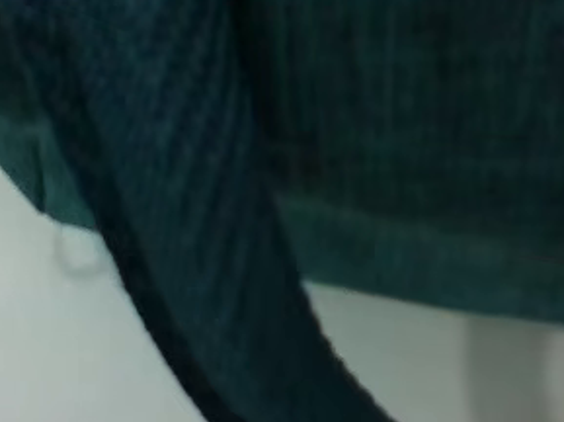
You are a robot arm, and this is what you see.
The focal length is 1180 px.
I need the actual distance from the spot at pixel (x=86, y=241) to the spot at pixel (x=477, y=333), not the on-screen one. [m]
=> ~0.09 m
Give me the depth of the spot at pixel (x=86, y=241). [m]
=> ~0.28 m
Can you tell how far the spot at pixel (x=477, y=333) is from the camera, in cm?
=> ~26 cm
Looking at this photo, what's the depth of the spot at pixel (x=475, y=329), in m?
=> ~0.26 m
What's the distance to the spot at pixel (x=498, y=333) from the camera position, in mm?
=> ~257 mm
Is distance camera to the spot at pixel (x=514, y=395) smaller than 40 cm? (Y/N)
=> Y
